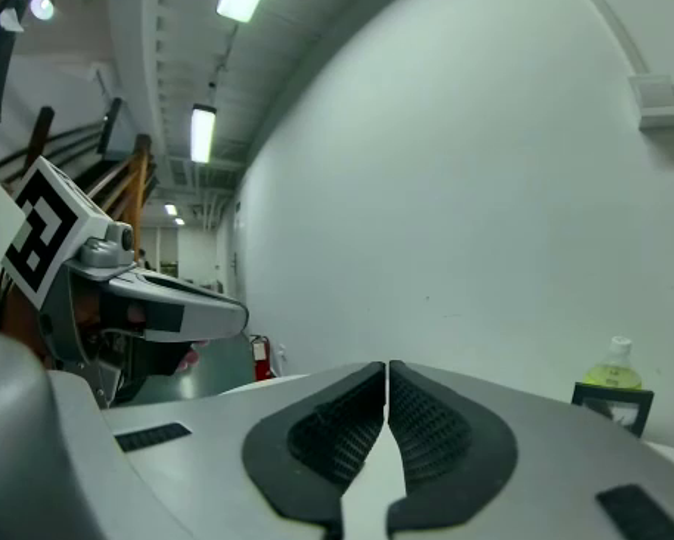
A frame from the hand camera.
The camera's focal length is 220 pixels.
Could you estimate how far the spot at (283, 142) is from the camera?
59.1 in

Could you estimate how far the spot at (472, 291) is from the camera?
17.3 in

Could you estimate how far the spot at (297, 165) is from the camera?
49.9 in

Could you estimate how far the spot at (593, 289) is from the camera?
8.9 in

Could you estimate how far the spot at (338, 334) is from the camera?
36.5 in

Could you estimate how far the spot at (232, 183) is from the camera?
138.9 in

